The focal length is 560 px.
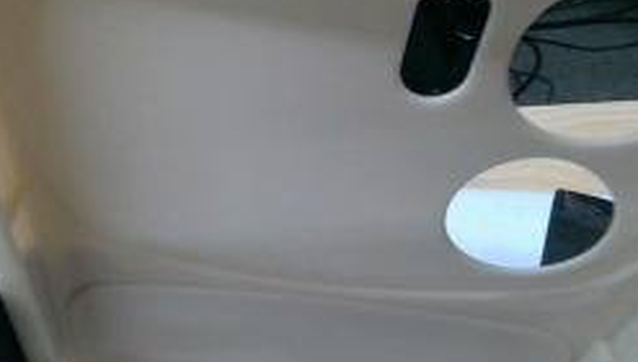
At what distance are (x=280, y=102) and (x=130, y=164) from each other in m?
0.020

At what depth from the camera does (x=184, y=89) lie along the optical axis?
0.201ft

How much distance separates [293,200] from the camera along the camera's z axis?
0.070 meters

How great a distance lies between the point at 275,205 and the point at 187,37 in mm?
24

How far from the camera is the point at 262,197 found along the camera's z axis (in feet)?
0.228

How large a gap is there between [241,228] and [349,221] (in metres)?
0.014

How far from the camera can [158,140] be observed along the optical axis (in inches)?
2.56

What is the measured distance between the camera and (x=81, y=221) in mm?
71

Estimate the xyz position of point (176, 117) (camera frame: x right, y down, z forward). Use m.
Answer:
(-0.016, -0.007, 0.063)

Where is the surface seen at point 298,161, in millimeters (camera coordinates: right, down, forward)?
(-3, -2, 66)

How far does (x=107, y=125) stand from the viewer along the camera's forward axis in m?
0.064

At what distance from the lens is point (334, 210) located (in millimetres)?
70

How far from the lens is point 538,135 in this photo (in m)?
0.064

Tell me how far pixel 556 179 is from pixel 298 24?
309mm

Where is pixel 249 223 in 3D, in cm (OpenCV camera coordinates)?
(-0.9, 0.5, 7.2)

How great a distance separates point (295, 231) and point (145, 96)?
0.083ft

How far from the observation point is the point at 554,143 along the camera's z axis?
0.210 feet
